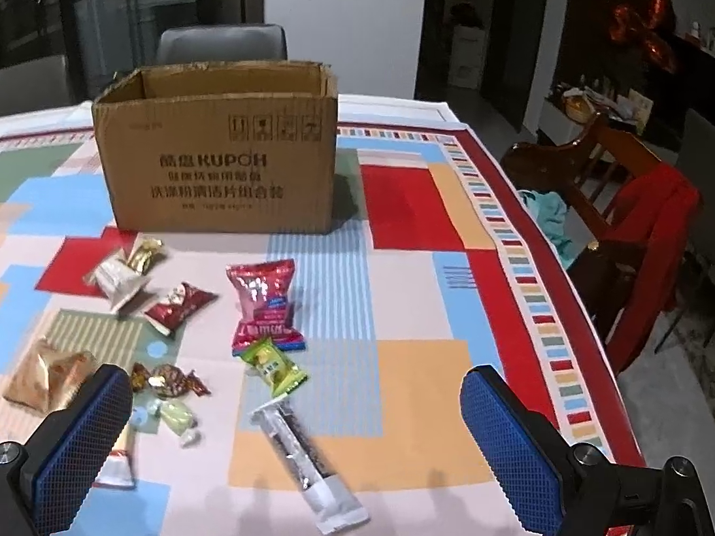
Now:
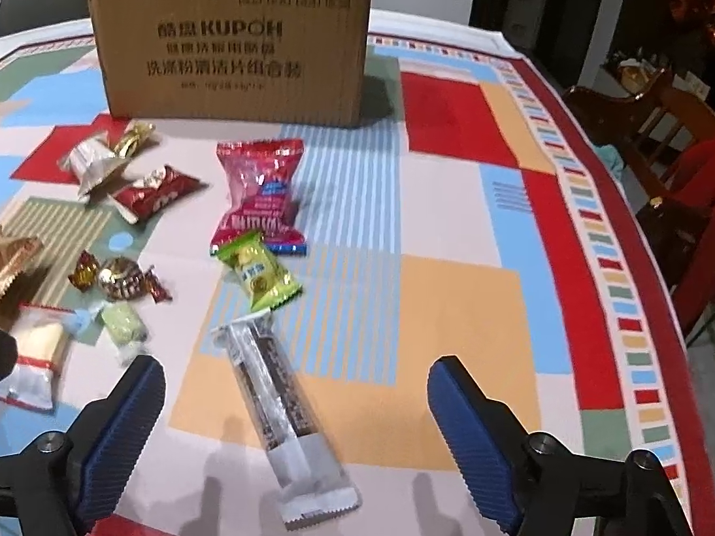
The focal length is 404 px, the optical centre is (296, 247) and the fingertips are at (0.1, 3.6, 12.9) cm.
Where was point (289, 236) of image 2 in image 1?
[291, 336]
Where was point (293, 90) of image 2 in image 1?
[277, 208]
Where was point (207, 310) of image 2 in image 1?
[239, 398]
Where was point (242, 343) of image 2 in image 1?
[274, 422]
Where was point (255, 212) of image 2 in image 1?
[265, 322]
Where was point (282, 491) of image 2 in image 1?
[317, 516]
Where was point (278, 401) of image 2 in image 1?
[306, 457]
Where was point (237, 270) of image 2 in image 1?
[258, 367]
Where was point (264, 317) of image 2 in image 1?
[284, 400]
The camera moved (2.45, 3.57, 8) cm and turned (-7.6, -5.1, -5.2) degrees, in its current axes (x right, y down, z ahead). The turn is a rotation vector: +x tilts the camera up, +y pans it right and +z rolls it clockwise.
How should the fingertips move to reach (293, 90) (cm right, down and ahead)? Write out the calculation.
Same point in image 1: (277, 208)
Lens distortion: too large to triangulate
Depth ≈ 31.0 cm
Right of the camera ≈ -0.2 cm
Down from the camera ≈ -12.7 cm
From the fingertips = (right, down, depth) - fingertips = (-0.2, -12.7, 31.0) - (0.1, 3.6, 12.9) = (-0.3, -16.3, 18.1) cm
Between the fingers? no
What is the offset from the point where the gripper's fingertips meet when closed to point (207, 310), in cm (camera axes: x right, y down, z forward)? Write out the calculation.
Same point in image 1: (239, 398)
Lens distortion: small
With the camera's turn undone = (239, 398) rotated by (7.6, 5.1, 5.2) degrees = (266, 335)
Parallax in x = 266 - 207 = 59 px
Pixels from centre = 266 - 296 = -30 px
Depth = (focal length · move right - pixels from centre · move ahead) / parallax = (404 · 2.45 - (-30) · 8) / 59 = (989.8 - (-240)) / 59 = 1229.8 / 59 = 20.8 cm
Right of the camera = (x - centre x) · depth / focal length = (207 - 296) · 20.8 / 404 = -4.6 cm
Down from the camera = (y - centre y) · depth / focal length = (310 - 247) · 20.8 / 404 = 3.2 cm
From the fingertips = (right, down, depth) - fingertips = (-4.6, 3.2, 20.8) - (0.1, 3.6, 12.9) = (-4.7, -0.4, 7.9) cm
Between the fingers? no
